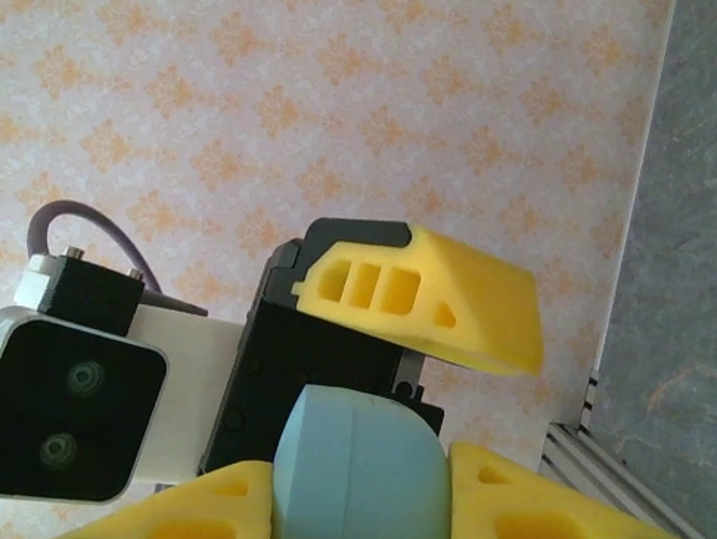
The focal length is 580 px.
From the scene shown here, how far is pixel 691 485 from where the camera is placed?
0.483m

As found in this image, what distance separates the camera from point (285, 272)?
0.168 m

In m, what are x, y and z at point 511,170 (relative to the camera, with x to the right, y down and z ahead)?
(0.186, -0.121, 0.700)

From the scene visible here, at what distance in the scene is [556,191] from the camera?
708 mm

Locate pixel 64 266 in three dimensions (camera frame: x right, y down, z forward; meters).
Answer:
(-0.077, -0.001, 0.150)

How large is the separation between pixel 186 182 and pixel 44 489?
1.853ft

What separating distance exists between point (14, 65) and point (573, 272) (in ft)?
2.290

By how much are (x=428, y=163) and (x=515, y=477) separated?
2.074 feet

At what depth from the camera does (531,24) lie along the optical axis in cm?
67.9

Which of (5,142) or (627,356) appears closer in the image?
(627,356)

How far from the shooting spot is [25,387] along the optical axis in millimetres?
133

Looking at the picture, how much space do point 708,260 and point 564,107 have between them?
0.278m

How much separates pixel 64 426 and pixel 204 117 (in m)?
0.571

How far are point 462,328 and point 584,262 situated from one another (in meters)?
0.667

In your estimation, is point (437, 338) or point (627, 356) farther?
point (627, 356)

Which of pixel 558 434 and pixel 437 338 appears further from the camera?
pixel 558 434

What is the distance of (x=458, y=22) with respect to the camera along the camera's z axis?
0.671 metres

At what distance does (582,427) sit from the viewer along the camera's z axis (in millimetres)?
691

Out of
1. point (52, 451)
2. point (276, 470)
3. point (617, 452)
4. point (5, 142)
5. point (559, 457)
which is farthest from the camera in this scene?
point (559, 457)

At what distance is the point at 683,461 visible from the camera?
496mm

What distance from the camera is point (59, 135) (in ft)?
2.125

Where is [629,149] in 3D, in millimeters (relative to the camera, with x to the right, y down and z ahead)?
(336, -149, 709)

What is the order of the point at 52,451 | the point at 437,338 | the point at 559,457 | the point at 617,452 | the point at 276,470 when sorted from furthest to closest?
the point at 559,457, the point at 617,452, the point at 52,451, the point at 437,338, the point at 276,470
